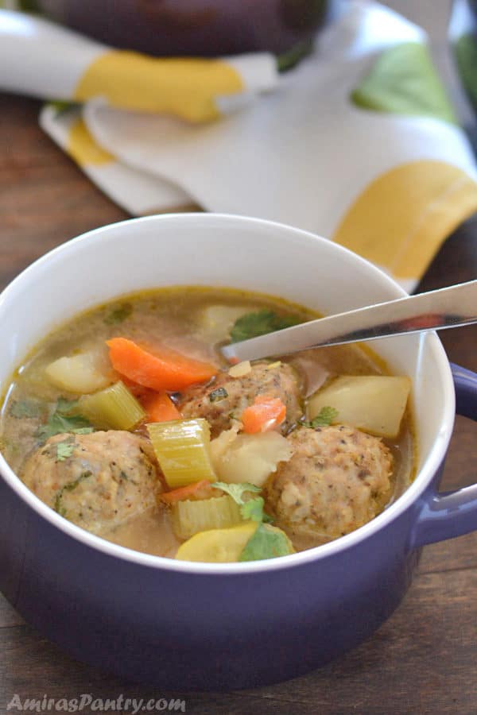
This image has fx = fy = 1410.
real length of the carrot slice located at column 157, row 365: 1.2 in
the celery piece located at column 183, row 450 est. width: 0.6 in
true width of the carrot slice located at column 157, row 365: 0.5 in
